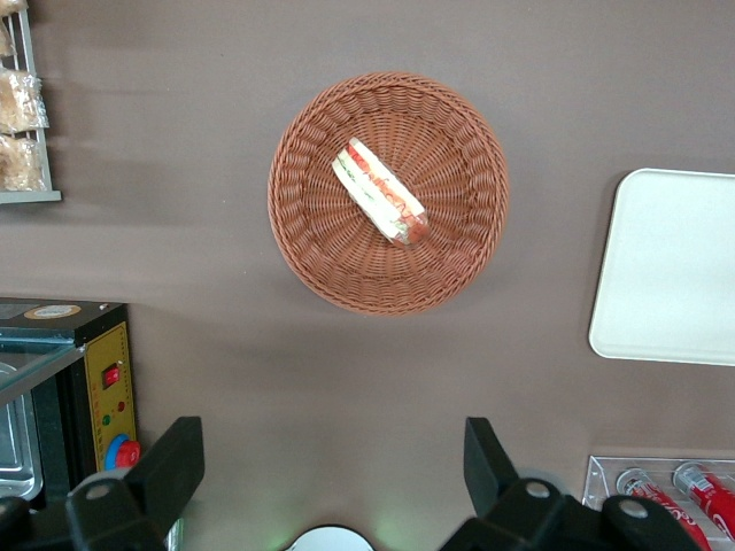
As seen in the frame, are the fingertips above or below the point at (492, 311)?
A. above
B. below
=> B
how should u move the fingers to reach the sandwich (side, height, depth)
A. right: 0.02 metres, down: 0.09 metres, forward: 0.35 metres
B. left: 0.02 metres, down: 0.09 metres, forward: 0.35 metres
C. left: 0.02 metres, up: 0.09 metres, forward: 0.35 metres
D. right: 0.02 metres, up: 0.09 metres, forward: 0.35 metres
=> D
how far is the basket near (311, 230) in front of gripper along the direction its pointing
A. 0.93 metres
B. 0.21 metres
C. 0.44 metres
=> C
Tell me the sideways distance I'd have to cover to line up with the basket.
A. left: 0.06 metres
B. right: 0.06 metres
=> A
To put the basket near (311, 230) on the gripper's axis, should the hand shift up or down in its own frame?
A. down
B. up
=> B
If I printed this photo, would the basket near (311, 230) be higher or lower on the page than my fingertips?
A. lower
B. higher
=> B
